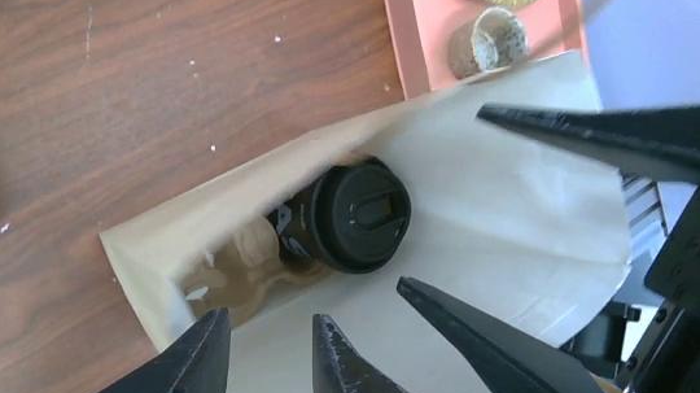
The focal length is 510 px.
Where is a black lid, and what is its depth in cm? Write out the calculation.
Position in the image: (362, 206)
Edge pixels: (361, 162), (361, 271)
Size in pixels = 271 - 162 = 109 px
Real size ≈ 7.8 cm
Distance from the camera = focal length · real size / size in pixels = 510 · 7.8 / 109 = 36.5 cm
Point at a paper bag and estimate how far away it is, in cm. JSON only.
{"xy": [520, 232], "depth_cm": 29.7}
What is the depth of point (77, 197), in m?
0.394
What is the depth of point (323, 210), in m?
0.352
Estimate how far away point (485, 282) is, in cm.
30.0
